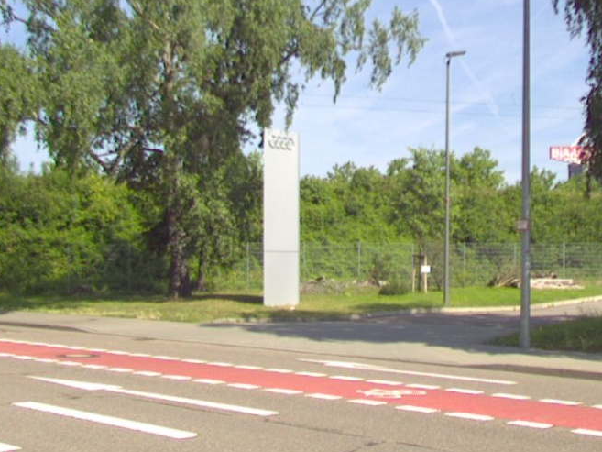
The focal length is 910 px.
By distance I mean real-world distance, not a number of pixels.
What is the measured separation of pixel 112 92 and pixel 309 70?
385 inches

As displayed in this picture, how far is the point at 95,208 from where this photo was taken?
46892 mm

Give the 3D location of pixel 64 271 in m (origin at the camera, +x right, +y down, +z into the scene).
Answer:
(-11.21, 2.13, 44.06)

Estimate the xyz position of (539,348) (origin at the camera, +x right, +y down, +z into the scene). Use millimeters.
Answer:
(4567, 2286, 17253)

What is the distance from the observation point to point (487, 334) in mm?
21744

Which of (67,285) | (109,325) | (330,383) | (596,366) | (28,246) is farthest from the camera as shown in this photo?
(28,246)

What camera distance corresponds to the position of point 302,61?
3333cm

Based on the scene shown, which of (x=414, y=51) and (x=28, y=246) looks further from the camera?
(x=28, y=246)

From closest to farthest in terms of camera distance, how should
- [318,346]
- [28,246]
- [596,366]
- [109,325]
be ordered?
[596,366] → [318,346] → [109,325] → [28,246]

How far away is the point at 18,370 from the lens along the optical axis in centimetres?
1399

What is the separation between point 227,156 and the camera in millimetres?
34481

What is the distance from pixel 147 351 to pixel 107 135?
15971mm

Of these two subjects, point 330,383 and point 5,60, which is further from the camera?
point 5,60

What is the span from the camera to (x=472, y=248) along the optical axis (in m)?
49.3

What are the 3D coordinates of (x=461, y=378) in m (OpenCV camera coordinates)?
(2.46, 2.26, 13.87)

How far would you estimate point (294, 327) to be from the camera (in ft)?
79.3

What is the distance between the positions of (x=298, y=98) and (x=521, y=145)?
18409 mm

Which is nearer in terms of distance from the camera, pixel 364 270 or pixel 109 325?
pixel 109 325

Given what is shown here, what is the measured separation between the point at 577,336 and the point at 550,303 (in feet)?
50.9

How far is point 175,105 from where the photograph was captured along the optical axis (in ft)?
105

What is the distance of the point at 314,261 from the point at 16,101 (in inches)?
930

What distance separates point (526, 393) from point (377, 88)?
811 inches

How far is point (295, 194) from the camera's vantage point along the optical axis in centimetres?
3078
